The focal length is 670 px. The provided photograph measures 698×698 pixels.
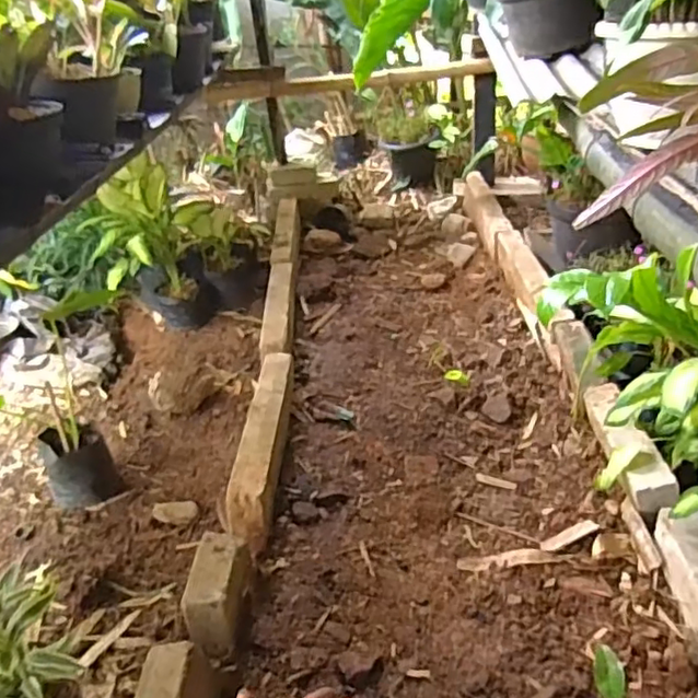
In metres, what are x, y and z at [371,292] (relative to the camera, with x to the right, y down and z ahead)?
(0.076, -0.191, 2.265)

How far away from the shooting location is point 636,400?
114.9 cm

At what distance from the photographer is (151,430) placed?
1776 mm

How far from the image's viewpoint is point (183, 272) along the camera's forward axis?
2231mm

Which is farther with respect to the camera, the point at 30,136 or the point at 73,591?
the point at 73,591

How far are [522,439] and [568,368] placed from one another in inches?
9.64

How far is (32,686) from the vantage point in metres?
0.886

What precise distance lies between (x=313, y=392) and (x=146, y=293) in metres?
0.889

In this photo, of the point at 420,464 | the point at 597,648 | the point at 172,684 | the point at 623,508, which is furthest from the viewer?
the point at 420,464

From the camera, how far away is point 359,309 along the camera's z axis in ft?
7.194

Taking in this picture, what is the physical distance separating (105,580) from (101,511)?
0.203 m

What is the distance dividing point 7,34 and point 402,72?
1.973 m

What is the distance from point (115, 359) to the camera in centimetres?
206.3

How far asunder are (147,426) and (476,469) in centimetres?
87.7

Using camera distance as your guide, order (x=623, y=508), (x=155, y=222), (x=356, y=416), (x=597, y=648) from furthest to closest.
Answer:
(x=155, y=222) → (x=356, y=416) → (x=623, y=508) → (x=597, y=648)

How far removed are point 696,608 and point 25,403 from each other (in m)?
1.678

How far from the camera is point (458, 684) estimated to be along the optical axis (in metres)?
1.068

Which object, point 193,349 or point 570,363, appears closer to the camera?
point 570,363

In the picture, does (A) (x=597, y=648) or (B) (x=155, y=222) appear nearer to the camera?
(A) (x=597, y=648)

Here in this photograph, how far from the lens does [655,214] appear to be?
95.3 centimetres

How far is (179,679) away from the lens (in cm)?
96.8

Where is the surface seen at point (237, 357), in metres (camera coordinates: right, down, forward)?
(-0.348, 0.026, 2.094)

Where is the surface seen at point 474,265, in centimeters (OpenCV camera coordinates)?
(43.4, -29.0, 231.5)
